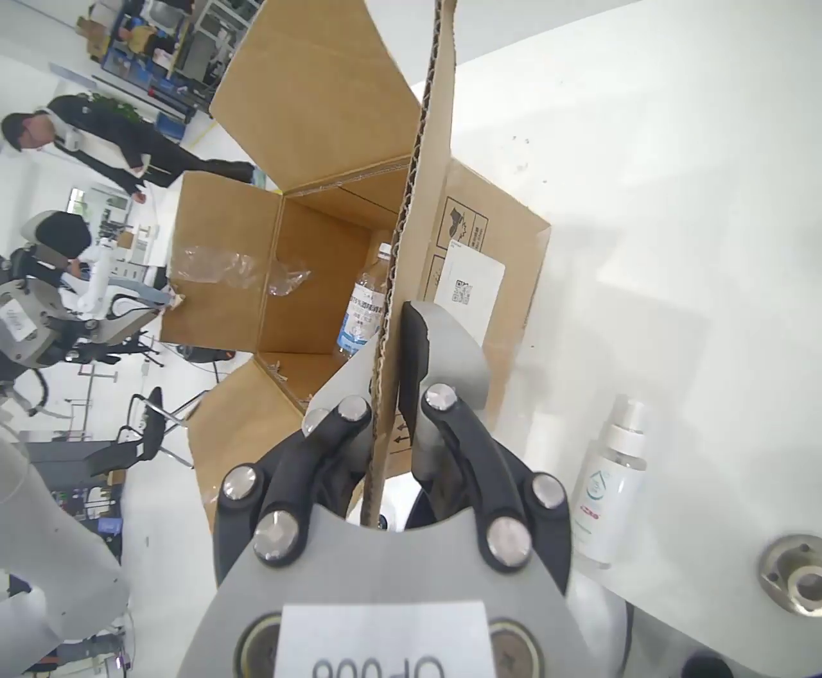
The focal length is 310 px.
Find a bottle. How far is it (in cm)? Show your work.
Location: (612, 476)
Opposite edges: (585, 555), (638, 401)
Size in the image = √((638 - 585)² + (555 - 401)²) = 163 px
Actual size ≈ 13.4 cm
Depth = focal length × actual size / size in the image = 310 × 13.4 / 163 = 25.5 cm
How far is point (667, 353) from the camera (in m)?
0.25
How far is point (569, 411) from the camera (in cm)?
29.6
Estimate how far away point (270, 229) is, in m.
0.40
